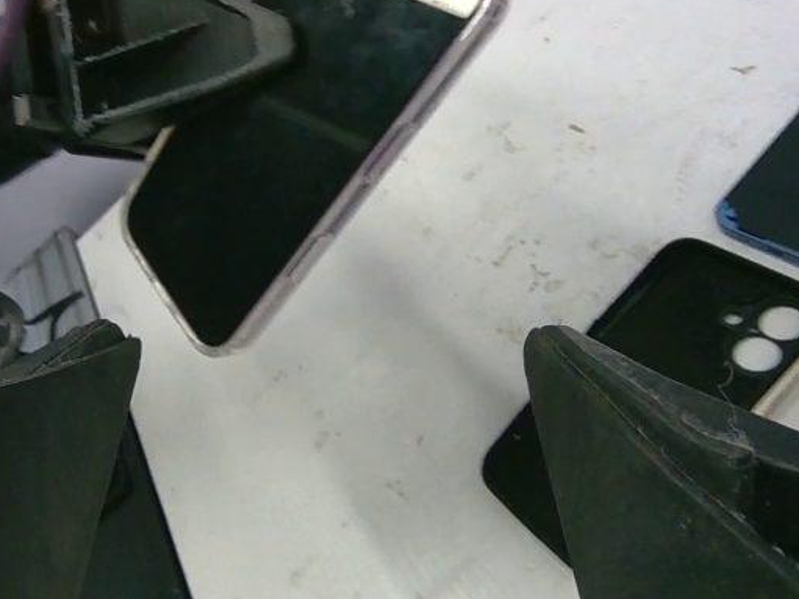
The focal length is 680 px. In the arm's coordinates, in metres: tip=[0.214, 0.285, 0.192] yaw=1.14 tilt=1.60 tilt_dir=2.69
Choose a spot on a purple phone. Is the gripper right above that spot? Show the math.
Purple phone: pixel (310, 114)
Spot straight below the gripper: (595, 568)
Offset right in the picture ≈ -0.004 m
Offset up in the picture ≈ 0.076 m
Picture right, in the arm's axes = (cos(yaw), sin(yaw)) = (cos(1.14), sin(1.14)) = (0.418, 0.909)
Picture up, in the arm's axes = (-sin(yaw), cos(yaw)) = (-0.909, 0.418)
Move = offset right × picture right + offset up × picture up = -0.004 × (0.418, 0.909) + 0.076 × (-0.909, 0.418) = (-0.071, 0.028) m
Goal = tip + move = (0.214, 0.285) + (-0.071, 0.028) = (0.143, 0.313) m
Distance to move = √((-0.071)² + 0.028²) = 0.076 m
Lined up (within 0.02 m)? 0.076 ≥ 0.02, so no
